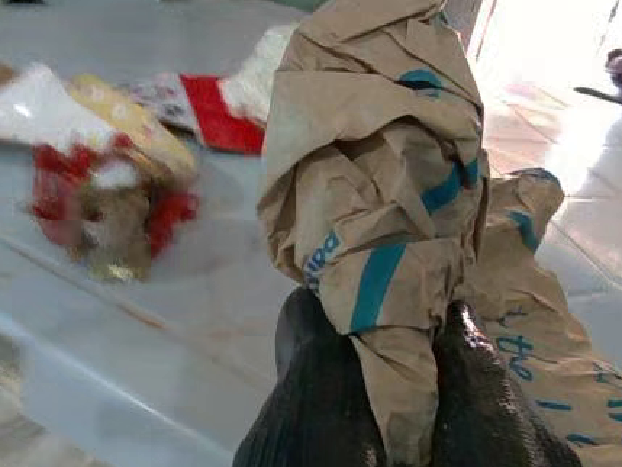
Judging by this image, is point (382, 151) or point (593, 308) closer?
point (382, 151)

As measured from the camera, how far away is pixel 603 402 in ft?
0.33

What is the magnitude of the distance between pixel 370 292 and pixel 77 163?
0.624 feet

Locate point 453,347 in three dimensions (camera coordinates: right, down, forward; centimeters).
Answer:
(1.7, 1.4, 7.1)

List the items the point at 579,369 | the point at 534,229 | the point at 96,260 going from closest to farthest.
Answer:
the point at 579,369 → the point at 534,229 → the point at 96,260

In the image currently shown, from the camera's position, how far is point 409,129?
87mm

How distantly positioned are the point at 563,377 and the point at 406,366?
0.06 metres

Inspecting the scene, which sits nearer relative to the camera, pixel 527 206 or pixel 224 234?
pixel 527 206

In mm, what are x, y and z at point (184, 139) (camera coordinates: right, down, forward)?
(-78, -58, 373)

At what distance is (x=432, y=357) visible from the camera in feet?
0.23

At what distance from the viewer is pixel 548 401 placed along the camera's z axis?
0.10 m

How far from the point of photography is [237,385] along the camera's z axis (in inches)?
7.85

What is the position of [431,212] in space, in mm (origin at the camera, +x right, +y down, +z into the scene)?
(17, -3, 85)

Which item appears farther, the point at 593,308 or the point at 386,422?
the point at 593,308

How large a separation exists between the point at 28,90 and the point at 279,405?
1.046ft

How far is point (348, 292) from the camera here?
0.07m

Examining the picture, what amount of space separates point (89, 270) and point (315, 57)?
0.17 m

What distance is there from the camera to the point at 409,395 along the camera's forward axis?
0.210 feet

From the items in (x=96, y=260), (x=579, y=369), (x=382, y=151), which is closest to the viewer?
(x=382, y=151)

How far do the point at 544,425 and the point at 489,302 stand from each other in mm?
68

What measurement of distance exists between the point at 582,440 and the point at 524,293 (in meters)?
0.04

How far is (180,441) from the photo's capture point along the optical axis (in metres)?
0.18

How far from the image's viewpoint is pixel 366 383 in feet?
0.21
